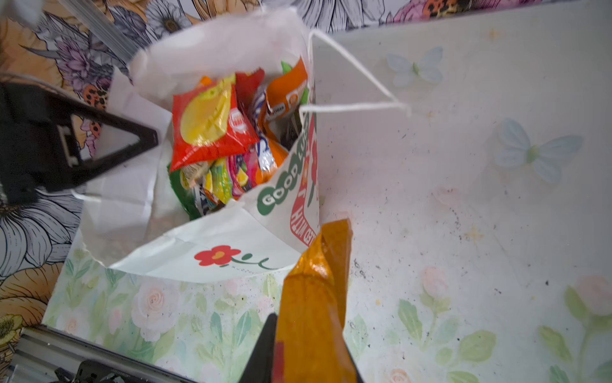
Depth comparison between the drawn red flower at (218, 255) and the point at (455, 84): which is farther? Reply in plain English.
Answer: The point at (455, 84) is deeper.
Depth reading at the point at (180, 307)? Roughly is fine. Reply in plain English.
Answer: The camera is 0.41 meters from the point at (180, 307).
distance from the point at (245, 126) to the drawn red flower at (218, 255)? Roughly is fine. Reply in plain English.
Answer: Around 0.11 meters, point to point.
Quick one: the point at (71, 124) nearer the lens than the point at (123, 94)? (yes/no)
Answer: yes
what depth is the point at (245, 126) at
Roughly is fine. Reply in plain English.
Answer: Roughly 0.17 meters.
Find which of the point at (127, 120) and the point at (393, 220) lies farther from the camera. Reply in plain English.
Answer: My answer is the point at (393, 220).
